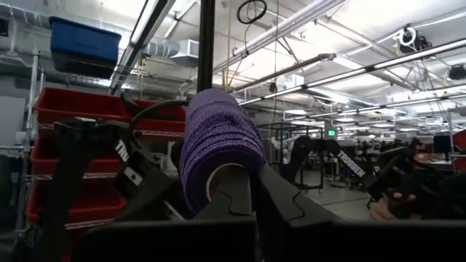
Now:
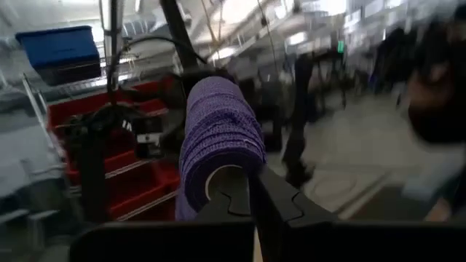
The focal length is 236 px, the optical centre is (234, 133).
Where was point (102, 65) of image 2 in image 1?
[114, 70]
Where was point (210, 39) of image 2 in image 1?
[220, 83]
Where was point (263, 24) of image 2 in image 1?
[272, 89]
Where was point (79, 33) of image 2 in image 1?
[108, 37]
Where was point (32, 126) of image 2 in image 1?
[14, 98]
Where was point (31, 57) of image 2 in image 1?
[54, 41]
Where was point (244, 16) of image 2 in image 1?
[257, 76]
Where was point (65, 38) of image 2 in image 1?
[93, 36]
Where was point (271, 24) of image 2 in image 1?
[279, 91]
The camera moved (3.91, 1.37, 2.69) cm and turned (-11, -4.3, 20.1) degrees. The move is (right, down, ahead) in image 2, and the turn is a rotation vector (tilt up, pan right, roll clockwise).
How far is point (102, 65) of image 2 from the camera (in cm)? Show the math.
Match in image 1: (114, 70)
Lens distortion: small
With the camera's turn undone = (114, 70) rotated by (11, 4.3, -20.1) degrees = (107, 67)
Parallax in x = 107 - 102 = 5 px, too small to triangulate
Depth ~ 186.4 cm
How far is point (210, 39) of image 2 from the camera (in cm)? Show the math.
Match in image 1: (220, 83)
Lens distortion: small
With the camera's turn undone = (220, 83) rotated by (11, 4.3, -20.1) degrees = (212, 40)
Parallax in x = 212 - 210 = 2 px, too small to triangulate
Depth ~ 421.4 cm
